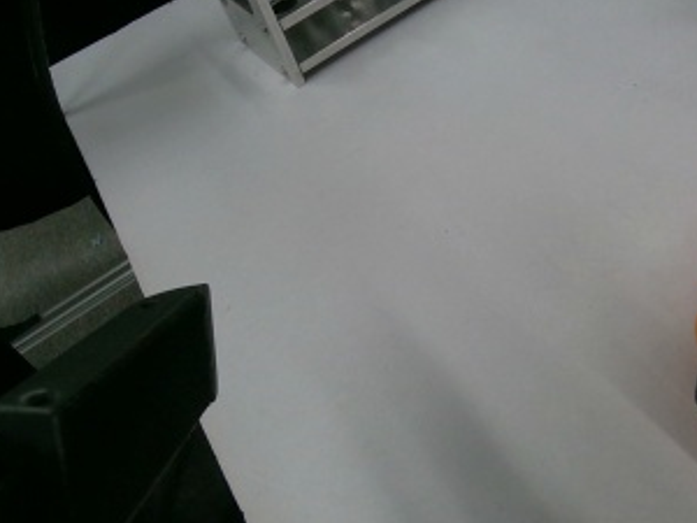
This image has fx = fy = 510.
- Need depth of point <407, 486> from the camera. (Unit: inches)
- 6.5 inches
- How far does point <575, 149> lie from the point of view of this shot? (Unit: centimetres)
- 22.7 centimetres
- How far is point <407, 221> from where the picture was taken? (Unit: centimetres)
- 23.6 centimetres
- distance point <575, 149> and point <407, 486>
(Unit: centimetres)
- 16.6 centimetres
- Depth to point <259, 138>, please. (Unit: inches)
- 12.4 inches
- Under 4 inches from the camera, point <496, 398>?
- no
